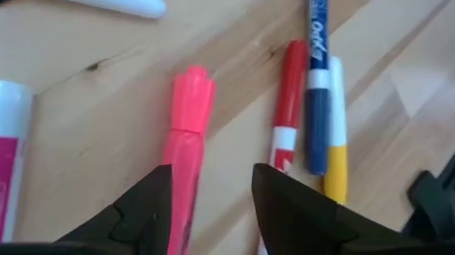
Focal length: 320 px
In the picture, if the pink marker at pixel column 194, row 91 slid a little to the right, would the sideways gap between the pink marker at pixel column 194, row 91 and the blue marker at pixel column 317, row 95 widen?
No.
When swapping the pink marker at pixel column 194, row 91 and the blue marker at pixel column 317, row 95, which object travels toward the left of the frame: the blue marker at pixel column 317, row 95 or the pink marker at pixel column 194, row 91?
The blue marker.
